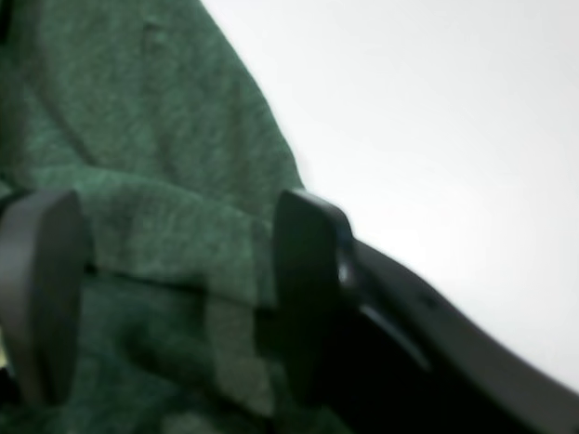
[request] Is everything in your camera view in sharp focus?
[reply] No, the image is soft overall, and the dark gripper fingers are especially blurry.
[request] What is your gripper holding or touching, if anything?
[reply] The gripper's dark fingers appear to be touching a piece of dark green fabric.
[request] Give me the depth of the spot at x=280, y=55. (in centimetres)
[reply] 16.4
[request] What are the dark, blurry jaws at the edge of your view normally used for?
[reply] Gripping and picking up objects
